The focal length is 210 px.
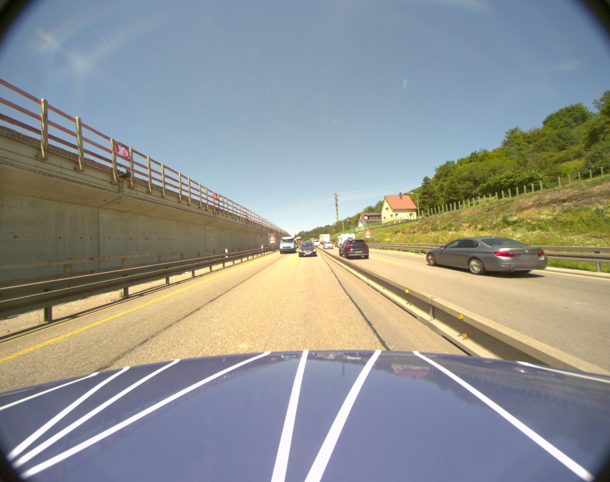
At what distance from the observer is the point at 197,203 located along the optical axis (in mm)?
16545

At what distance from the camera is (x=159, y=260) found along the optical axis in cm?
1338

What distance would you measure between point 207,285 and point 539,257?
1125 centimetres

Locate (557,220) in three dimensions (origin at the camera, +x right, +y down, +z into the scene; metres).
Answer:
(18.71, -1.67, 15.95)

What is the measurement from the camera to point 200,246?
18.5 metres

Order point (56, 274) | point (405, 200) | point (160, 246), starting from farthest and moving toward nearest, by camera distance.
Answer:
point (405, 200), point (160, 246), point (56, 274)

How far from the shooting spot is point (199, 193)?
16.6 meters

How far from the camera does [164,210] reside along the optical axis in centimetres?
1269

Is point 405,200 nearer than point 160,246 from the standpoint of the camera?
No

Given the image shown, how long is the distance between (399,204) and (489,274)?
213ft

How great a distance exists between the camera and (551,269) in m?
5.88

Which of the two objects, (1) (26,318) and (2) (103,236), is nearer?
(1) (26,318)

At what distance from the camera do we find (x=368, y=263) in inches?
571

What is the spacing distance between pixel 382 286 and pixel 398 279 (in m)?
3.33

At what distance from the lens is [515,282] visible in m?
6.66

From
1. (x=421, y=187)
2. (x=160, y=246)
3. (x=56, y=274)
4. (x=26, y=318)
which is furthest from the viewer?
(x=421, y=187)

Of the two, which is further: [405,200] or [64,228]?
[405,200]

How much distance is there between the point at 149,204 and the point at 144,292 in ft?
18.3

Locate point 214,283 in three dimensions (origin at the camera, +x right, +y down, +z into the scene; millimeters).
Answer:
(-4009, 1735, 9306)

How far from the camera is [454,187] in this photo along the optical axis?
53.1 metres

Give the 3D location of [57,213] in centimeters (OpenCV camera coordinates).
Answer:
(-937, -112, 807)

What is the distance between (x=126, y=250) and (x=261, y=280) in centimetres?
761

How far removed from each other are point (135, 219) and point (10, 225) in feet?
16.5
